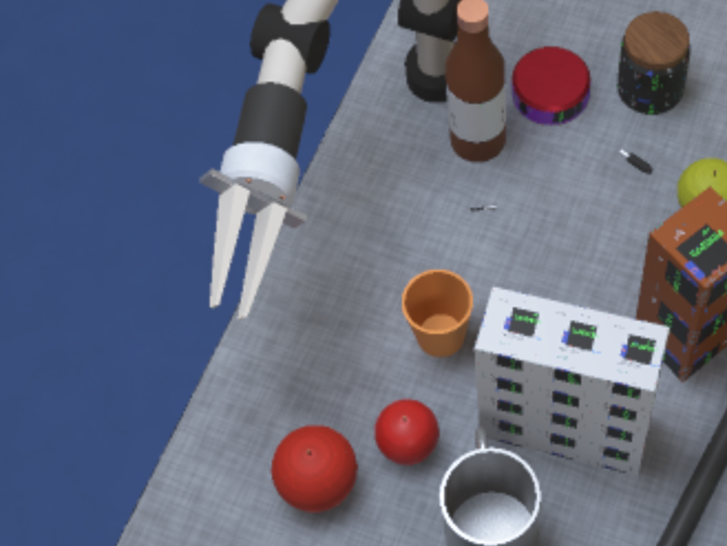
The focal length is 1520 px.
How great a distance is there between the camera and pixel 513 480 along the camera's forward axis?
1.397 metres

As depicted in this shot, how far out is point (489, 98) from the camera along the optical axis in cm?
150.9

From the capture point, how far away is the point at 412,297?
4.862ft

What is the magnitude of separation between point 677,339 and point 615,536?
19.2 centimetres

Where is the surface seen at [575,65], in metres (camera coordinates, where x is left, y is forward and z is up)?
(-0.228, 1.618, 0.223)

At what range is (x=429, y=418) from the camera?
56.54 inches

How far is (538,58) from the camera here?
5.336ft

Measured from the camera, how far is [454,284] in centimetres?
148.0

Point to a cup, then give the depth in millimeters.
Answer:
(438, 310), 1527 millimeters

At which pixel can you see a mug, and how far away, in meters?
[491, 511], 1.436 meters

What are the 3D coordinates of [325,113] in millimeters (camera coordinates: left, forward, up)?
(59, 2420, 253)

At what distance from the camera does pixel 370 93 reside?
166.6cm

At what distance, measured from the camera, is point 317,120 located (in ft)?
7.925

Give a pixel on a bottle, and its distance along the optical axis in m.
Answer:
(476, 87), 1.489 m
